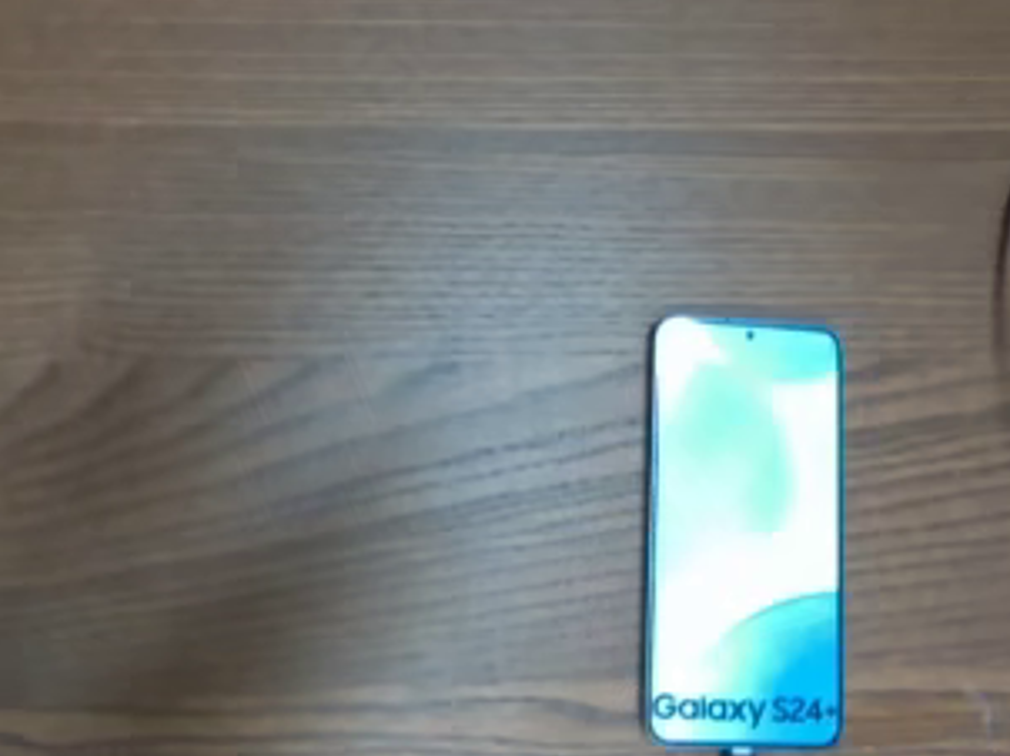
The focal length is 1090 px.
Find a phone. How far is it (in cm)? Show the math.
Location: (744, 526)
Edge pixels: (744, 322), (744, 744)
Span in pixels = 744 − 322 = 422 px
True span ≈ 15.7 cm
Depth = focal length × true span / span in pixels = 1090 × 15.7 / 422 = 40.6 cm
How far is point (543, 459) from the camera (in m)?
0.414
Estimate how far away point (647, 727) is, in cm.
40.2
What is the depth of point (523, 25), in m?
0.442
